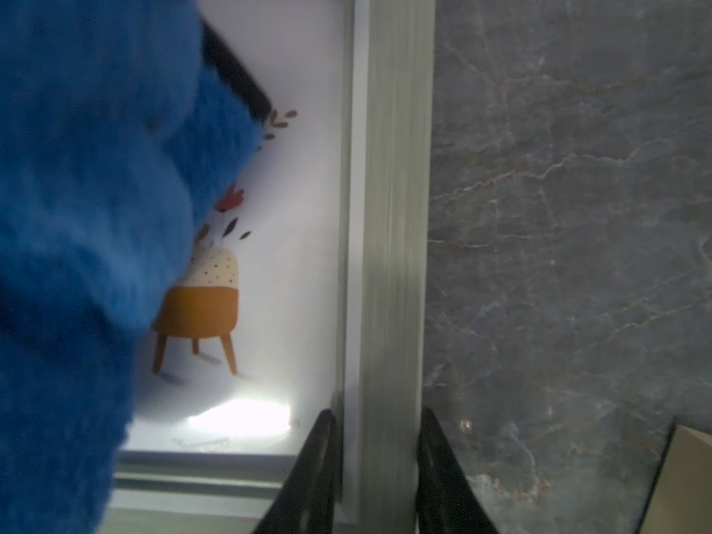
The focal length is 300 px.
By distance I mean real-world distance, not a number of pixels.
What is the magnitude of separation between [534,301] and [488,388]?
0.107 ft

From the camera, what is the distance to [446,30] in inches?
3.86

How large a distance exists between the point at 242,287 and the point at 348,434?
0.055 m

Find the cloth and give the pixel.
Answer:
[58,231]

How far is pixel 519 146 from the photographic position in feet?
0.324

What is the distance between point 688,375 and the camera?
0.327 ft

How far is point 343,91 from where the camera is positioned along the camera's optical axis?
0.319 feet

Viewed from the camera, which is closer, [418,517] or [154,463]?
[418,517]

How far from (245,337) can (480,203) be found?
91mm

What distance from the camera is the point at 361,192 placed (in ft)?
0.277

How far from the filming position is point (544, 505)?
105 mm

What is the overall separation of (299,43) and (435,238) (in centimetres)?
7.5

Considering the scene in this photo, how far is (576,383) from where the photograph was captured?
102 millimetres

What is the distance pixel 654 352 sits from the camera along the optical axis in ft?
0.328

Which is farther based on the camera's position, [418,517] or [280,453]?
[280,453]

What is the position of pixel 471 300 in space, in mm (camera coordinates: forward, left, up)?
(103, -40, -11)

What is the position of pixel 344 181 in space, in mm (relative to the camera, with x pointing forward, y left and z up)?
(97, 4, 26)
